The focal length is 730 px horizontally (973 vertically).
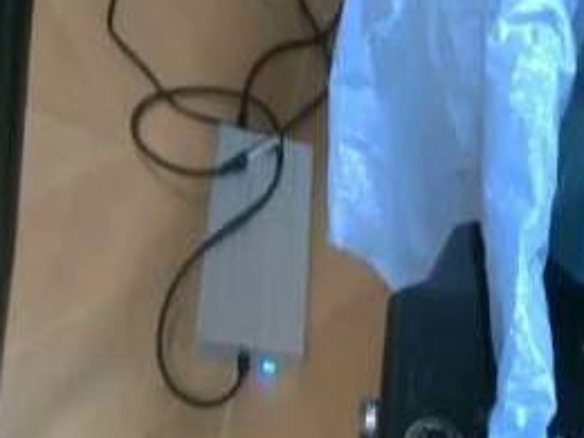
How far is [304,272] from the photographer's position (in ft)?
3.256

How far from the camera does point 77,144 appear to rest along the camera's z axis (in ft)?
3.382

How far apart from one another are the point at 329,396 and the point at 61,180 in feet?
1.317

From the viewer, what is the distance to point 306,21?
120.7cm

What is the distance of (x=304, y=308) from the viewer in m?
0.971

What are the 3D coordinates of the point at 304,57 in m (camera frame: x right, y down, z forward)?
(0.025, -0.189, 1.173)

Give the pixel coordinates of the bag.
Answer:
(504, 403)

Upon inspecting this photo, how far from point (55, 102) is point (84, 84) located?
0.043m

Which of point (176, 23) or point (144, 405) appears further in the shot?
point (176, 23)

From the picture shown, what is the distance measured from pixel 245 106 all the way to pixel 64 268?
0.312m

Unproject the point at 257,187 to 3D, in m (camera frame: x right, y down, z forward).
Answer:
(-0.042, -0.030, 1.033)

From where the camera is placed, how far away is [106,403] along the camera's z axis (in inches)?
35.26

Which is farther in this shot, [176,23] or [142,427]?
[176,23]

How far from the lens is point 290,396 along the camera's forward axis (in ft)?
3.082

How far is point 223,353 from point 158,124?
274 millimetres

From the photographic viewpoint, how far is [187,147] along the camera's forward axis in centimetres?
106.2

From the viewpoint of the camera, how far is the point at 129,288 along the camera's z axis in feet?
3.148
